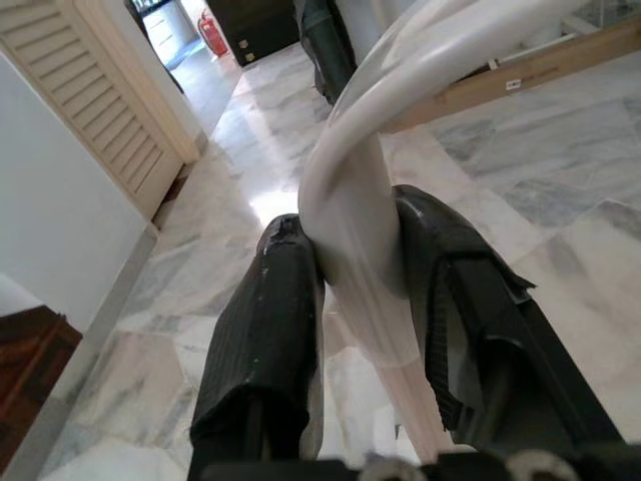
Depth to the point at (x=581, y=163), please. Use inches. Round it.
41 in
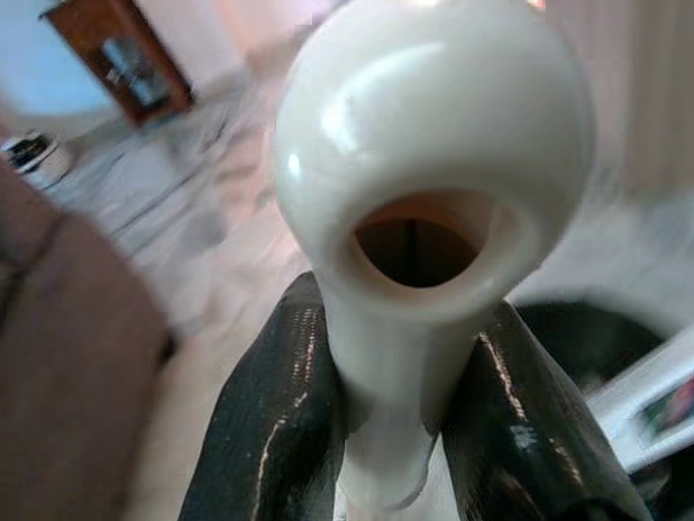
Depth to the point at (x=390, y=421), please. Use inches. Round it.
3 in
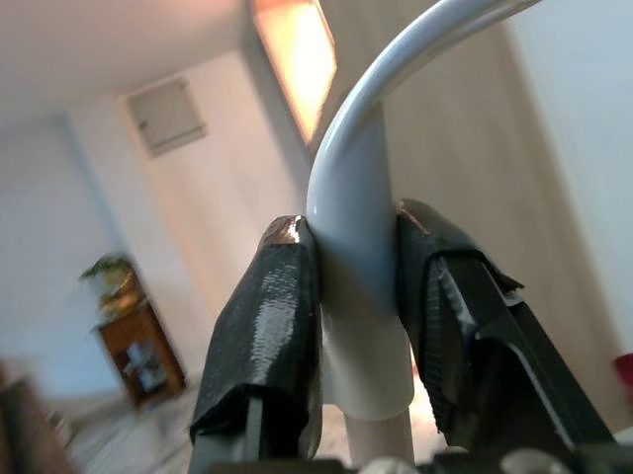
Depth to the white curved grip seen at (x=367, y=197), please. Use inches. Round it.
3 in
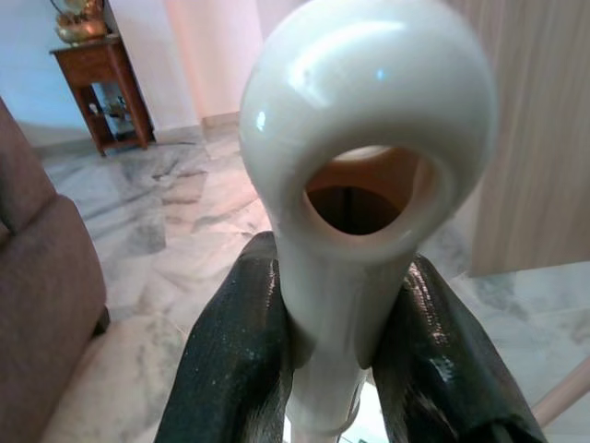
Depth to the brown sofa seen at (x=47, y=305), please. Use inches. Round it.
32 in
